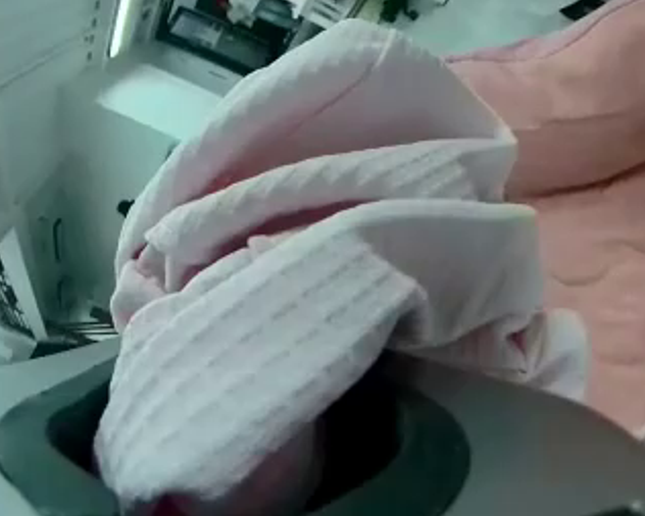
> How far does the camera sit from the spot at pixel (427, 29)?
5.4 ft
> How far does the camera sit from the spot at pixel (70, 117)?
8.7 ft
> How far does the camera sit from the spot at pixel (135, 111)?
9.5 ft
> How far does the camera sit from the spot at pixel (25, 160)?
7.7 ft
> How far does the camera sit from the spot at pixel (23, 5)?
3.9 ft
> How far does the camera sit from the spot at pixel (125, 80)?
10.0 ft
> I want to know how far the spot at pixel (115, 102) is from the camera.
9.1 ft
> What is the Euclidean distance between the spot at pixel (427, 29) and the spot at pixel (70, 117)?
12.9 ft
